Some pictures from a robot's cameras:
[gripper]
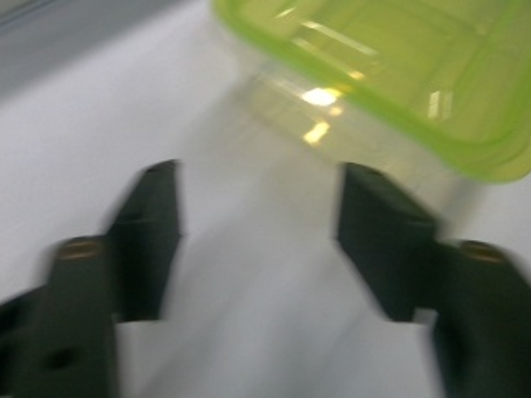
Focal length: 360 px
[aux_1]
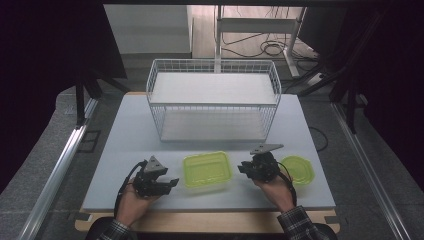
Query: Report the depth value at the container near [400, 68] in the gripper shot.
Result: Around 18.5 centimetres
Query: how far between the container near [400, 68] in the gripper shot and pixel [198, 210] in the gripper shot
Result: Around 12.5 centimetres
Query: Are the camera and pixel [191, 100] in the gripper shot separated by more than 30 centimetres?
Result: No
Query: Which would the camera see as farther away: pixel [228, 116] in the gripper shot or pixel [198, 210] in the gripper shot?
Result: Pixel [228, 116] in the gripper shot
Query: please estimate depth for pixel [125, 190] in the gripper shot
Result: Around 13.7 centimetres
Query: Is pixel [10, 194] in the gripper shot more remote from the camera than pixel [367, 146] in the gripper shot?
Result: No
